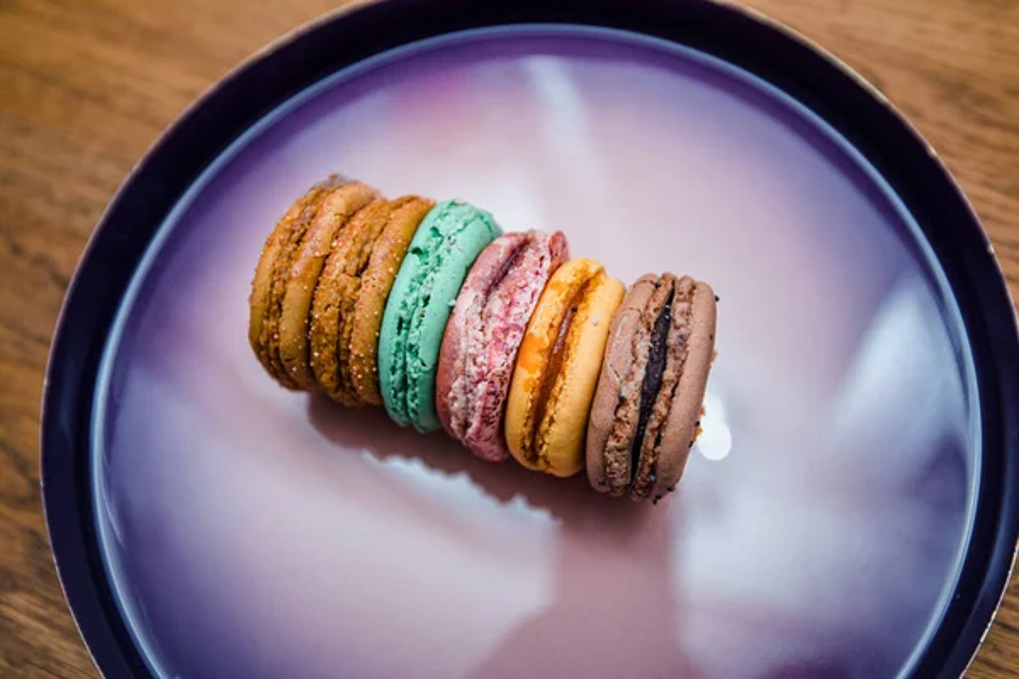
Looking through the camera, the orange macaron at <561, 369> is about 9 inches away.
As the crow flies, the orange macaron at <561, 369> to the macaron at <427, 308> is 1 inch.
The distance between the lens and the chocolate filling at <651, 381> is 9 inches.
